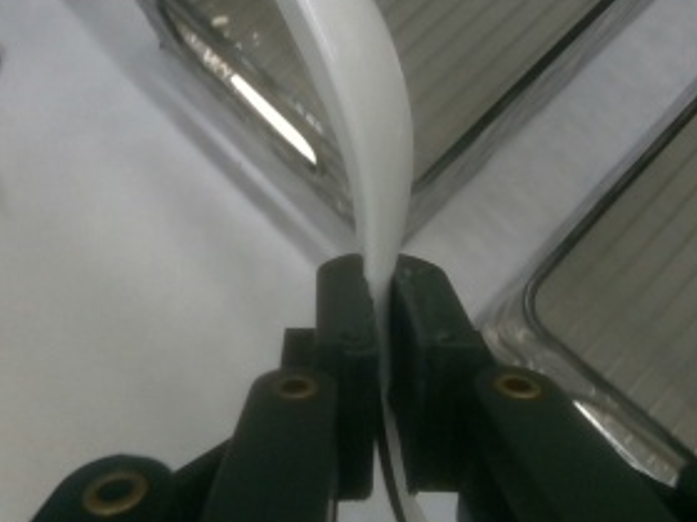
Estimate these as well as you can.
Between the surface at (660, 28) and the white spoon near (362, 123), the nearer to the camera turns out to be the white spoon near (362, 123).
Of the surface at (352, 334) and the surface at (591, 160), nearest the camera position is the surface at (352, 334).
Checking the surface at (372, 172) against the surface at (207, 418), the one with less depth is the surface at (372, 172).
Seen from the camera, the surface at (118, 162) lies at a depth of 235 millimetres.
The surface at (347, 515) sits 204 millimetres from the camera.
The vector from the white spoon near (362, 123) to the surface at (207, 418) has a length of 154 millimetres.
